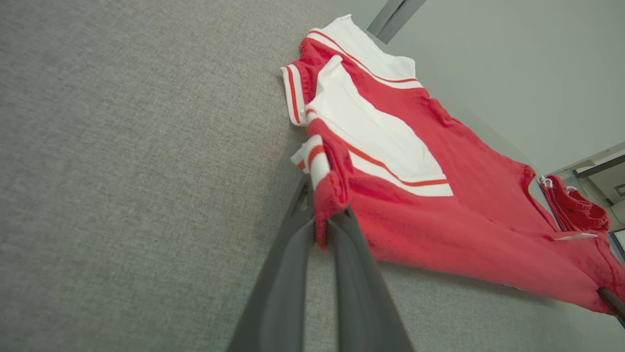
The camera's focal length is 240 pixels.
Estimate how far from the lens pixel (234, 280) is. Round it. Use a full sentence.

Pixel (234, 280) has a depth from the camera of 12 centimeters.

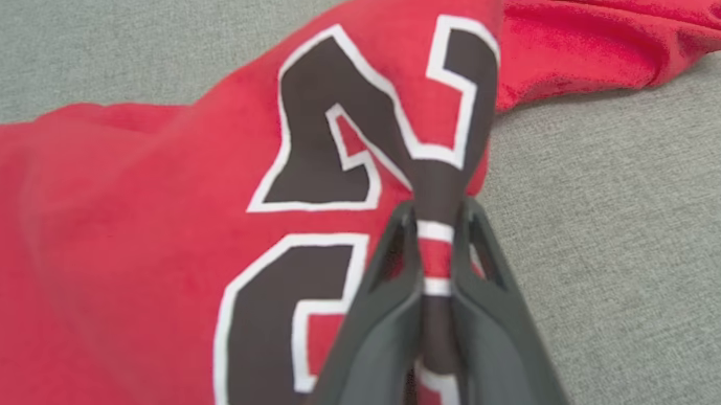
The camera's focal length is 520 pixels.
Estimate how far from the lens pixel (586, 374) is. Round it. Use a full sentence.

Pixel (586, 374) has a depth from the camera of 17 centimeters.

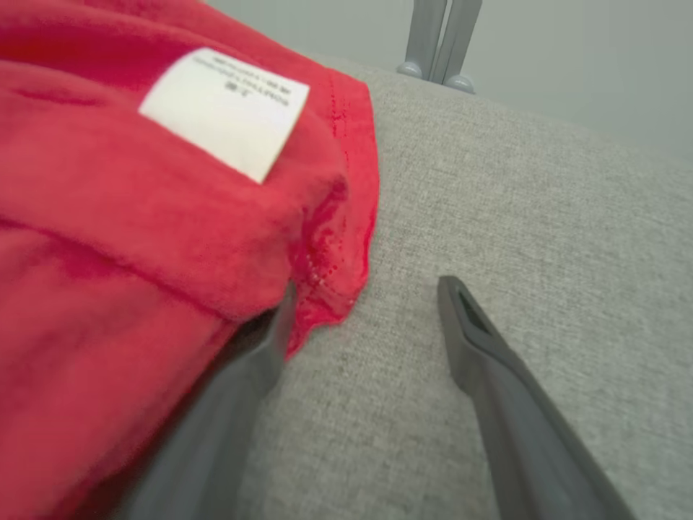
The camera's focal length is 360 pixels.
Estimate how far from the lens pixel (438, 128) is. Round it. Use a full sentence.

Pixel (438, 128) has a depth from the camera of 17 centimeters.

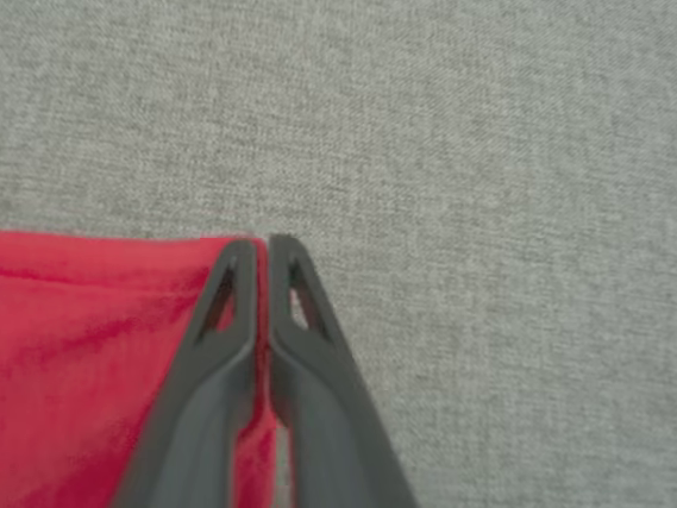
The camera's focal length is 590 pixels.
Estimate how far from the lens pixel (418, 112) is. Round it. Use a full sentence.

Pixel (418, 112) has a depth from the camera of 14 centimeters.

